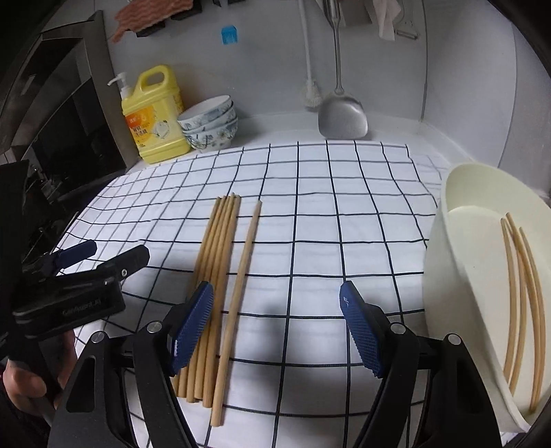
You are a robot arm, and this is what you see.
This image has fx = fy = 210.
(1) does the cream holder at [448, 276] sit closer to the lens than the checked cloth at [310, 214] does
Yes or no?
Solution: yes
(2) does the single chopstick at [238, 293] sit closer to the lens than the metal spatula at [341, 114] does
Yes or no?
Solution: yes
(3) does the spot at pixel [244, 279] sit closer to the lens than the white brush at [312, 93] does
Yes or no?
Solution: yes
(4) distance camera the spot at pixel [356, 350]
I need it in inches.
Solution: It's roughly 5.1 inches from the lens.
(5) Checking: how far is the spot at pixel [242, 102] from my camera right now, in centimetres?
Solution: 39.7 centimetres.
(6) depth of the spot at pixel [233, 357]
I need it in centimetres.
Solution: 13.8 centimetres.
